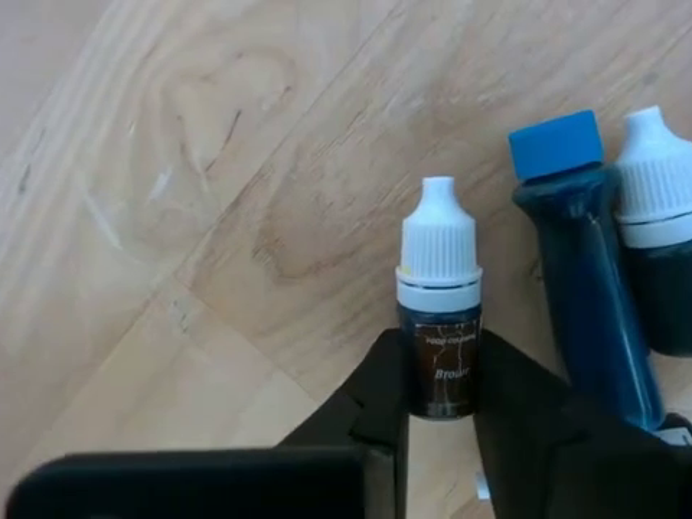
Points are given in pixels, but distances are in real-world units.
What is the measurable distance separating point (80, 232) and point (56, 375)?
42mm

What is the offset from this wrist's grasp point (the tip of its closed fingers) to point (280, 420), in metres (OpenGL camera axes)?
(-0.038, -0.022, -0.017)

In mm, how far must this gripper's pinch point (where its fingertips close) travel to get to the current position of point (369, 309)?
18

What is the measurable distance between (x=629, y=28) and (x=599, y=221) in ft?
0.134

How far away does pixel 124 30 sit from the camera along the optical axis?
10.8 cm

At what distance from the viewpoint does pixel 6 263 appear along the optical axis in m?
0.128

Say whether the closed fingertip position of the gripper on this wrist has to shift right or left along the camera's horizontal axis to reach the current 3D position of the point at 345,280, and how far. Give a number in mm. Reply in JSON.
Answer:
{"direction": "left", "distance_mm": 21}

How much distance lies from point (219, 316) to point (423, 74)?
75 mm

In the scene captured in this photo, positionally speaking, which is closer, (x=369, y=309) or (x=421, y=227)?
(x=421, y=227)

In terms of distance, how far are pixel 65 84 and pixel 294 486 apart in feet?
0.373

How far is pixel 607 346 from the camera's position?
0.085 meters

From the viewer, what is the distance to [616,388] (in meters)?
0.086

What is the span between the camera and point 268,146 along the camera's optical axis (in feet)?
0.355

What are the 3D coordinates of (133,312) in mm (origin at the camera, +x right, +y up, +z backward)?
(-54, -14, -125)

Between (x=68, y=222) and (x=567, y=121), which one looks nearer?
(x=567, y=121)

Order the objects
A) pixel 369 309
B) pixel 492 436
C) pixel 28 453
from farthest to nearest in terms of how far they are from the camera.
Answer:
pixel 28 453 > pixel 369 309 > pixel 492 436

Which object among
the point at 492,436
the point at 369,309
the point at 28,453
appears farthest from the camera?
the point at 28,453

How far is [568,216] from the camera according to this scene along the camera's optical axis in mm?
84

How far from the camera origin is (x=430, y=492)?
4.81 inches

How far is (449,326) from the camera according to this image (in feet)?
0.299

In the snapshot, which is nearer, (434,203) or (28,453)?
(434,203)

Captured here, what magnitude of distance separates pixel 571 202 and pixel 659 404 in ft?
0.150

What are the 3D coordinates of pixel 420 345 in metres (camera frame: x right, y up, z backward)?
(0.015, -0.017, -0.093)

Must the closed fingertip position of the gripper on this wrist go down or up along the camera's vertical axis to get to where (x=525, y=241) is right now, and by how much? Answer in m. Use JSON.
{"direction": "up", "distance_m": 0.024}

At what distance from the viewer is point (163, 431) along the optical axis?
0.435 ft

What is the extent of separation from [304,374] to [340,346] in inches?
0.49

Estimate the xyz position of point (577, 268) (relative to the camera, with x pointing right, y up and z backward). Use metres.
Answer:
(0.044, -0.002, -0.086)
